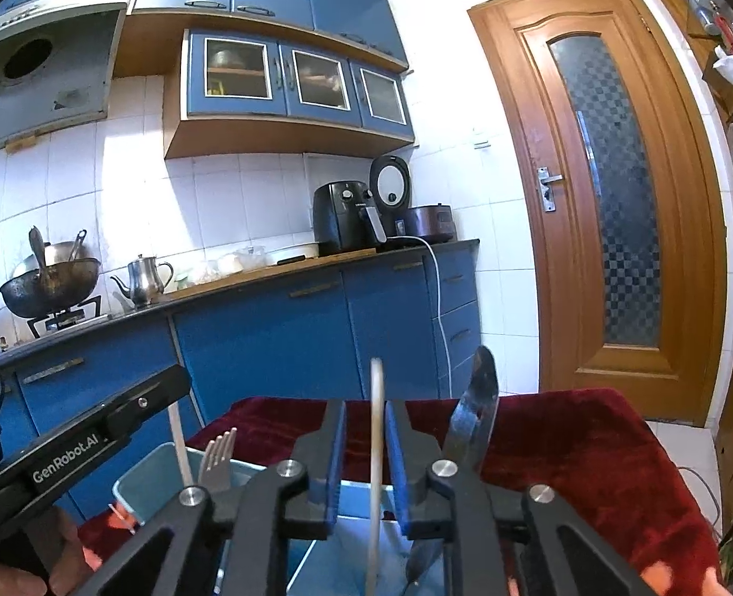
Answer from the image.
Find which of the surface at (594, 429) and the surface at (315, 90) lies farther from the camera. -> the surface at (315, 90)
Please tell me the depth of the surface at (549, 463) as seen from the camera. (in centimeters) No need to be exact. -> 23 centimeters
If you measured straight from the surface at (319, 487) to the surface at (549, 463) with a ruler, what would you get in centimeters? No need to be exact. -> 27 centimeters
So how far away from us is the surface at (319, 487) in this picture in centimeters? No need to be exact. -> 7 centimeters
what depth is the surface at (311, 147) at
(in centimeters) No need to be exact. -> 134 centimeters
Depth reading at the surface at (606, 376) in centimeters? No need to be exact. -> 102 centimeters
